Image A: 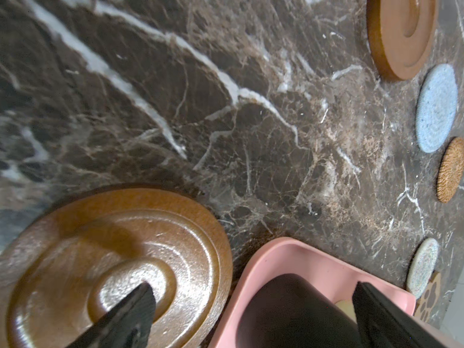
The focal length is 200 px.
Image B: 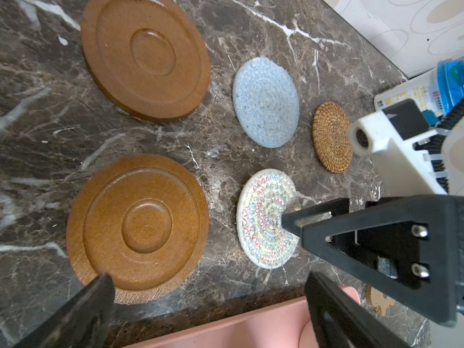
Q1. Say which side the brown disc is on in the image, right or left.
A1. left

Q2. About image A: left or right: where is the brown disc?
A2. right

